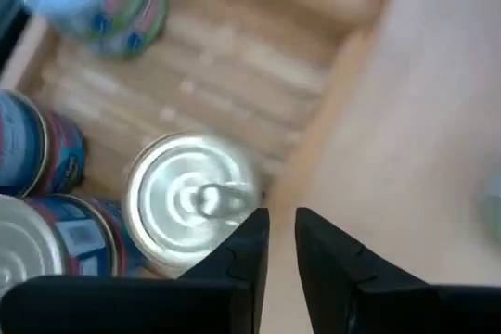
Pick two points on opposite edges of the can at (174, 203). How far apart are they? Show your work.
Physical span: about 7.7 cm
Endpoints: (131, 234), (244, 153)
Span in pixels = sqrt((244 - 131)^2 + (234 - 153)^2) = 139 px
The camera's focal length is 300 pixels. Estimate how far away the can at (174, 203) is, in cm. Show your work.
Distance from the camera = focal length * physical span / span in pixels = 300 * 7.7 / 139 = 16.6 cm
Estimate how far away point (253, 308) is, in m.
0.062
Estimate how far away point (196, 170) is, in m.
0.168
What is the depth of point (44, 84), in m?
0.238
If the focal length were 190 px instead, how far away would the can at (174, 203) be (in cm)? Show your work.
Distance from the camera = focal length * physical span / span in pixels = 190 * 7.7 / 139 = 10.5 cm
